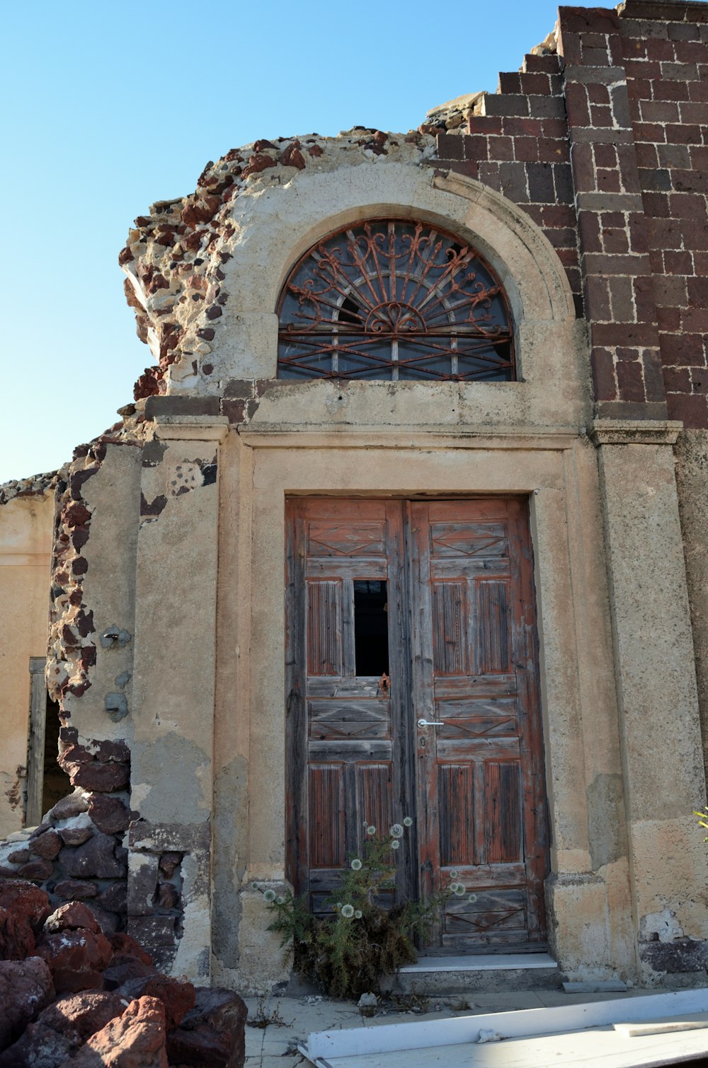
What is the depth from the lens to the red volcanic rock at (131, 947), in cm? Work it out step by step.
Edges: (111, 960), (153, 960)
True span across the view: about 15.7 cm
Span in the image = 153 - 111 = 42 px
Focal length: about 910 px
Depth = focal length * true span / span in the image = 910 * 15.7 / 42 = 340.2 cm
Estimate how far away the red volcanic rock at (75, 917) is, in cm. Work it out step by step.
Edges: (42, 928), (100, 928)
True span across the view: about 19.9 cm
Span in the image = 100 - 42 = 58 px
Depth = focal length * true span / span in the image = 910 * 19.9 / 58 = 312.2 cm
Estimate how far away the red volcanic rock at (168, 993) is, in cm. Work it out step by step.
Edges: (120, 985), (178, 1026)
True span across the view: about 22.8 cm
Span in the image = sqrt((178 - 120)^2 + (1026 - 985)^2) = 71 px
Depth = focal length * true span / span in the image = 910 * 22.8 / 71 = 292.2 cm
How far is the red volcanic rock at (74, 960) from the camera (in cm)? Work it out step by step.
Edges: (36, 953), (113, 953)
True span across the view: about 24.9 cm
Span in the image = 113 - 36 = 77 px
Depth = focal length * true span / span in the image = 910 * 24.9 / 77 = 294.3 cm
